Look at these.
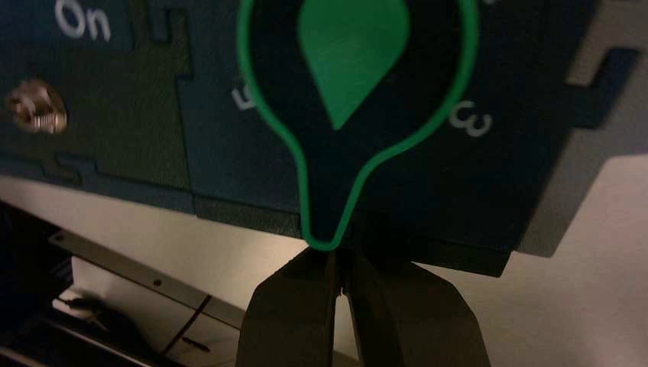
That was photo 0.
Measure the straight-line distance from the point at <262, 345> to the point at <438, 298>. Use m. Approximately 0.041 m.
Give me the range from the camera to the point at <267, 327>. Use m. Approximately 0.070 m.
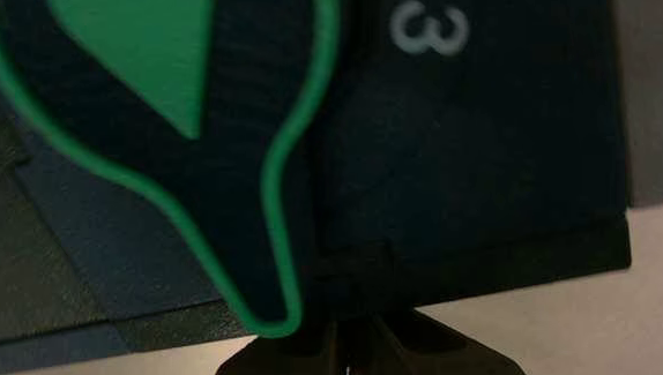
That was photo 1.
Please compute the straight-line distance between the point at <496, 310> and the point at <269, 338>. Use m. Approximately 0.126 m.
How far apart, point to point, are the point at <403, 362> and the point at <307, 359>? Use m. Approximately 0.017 m.
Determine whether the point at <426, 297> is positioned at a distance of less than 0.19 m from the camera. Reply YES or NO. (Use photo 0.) YES.
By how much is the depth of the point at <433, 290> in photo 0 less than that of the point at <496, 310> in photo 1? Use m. 0.112 m.
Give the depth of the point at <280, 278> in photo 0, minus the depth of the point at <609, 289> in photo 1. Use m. -0.091 m.
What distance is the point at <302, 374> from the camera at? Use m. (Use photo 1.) Approximately 0.080 m.
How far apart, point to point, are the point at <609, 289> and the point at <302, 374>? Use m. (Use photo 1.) Approximately 0.146 m.
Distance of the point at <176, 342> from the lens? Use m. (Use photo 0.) Approximately 0.431 m.
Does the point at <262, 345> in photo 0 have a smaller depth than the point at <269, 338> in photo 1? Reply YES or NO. YES.
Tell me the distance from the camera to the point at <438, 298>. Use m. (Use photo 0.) Approximately 0.076 m.
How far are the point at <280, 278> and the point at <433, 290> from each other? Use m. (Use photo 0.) Approximately 0.040 m.
